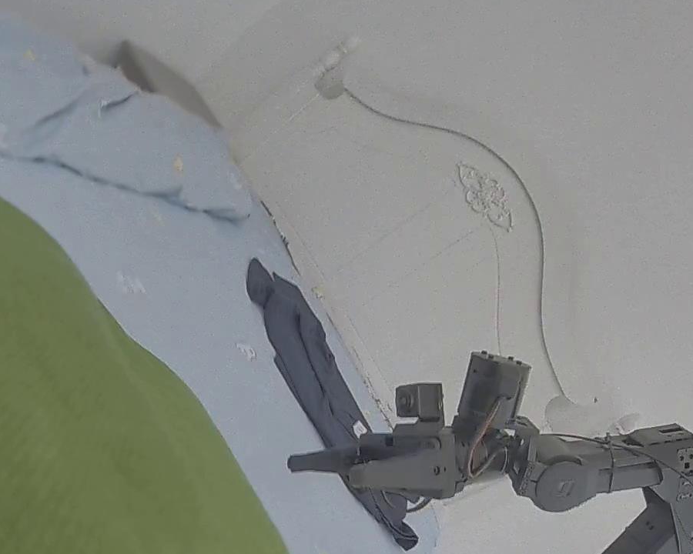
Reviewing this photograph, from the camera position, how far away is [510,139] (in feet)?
3.721

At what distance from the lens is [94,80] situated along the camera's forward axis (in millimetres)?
627

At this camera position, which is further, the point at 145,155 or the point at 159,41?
the point at 159,41

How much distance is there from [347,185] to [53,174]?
89.1cm

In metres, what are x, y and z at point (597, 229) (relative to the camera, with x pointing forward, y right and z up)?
(1.017, 0.656, 0.150)

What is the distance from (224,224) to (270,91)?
31.91 inches

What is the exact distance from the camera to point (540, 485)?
1.052 feet

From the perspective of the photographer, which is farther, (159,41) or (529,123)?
(159,41)

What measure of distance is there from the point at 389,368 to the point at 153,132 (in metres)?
0.832

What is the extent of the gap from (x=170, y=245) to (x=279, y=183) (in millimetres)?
756

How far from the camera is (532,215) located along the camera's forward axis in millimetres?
1078

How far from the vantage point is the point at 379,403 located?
109.3 centimetres

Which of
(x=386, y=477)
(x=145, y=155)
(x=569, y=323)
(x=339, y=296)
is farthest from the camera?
(x=339, y=296)

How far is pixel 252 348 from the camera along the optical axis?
2.192ft

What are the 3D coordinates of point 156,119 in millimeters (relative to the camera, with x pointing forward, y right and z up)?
(774, -373, 347)

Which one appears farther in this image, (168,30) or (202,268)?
(168,30)

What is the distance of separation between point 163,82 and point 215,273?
0.996m

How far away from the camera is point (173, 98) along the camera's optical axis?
1.260m

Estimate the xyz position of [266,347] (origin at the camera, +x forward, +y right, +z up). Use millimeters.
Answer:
(711, -145, -125)

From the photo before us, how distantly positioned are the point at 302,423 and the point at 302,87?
1181 millimetres

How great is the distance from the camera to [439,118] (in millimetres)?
1213

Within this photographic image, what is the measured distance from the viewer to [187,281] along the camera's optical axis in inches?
24.31

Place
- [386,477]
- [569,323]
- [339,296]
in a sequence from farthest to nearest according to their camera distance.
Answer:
[339,296]
[569,323]
[386,477]
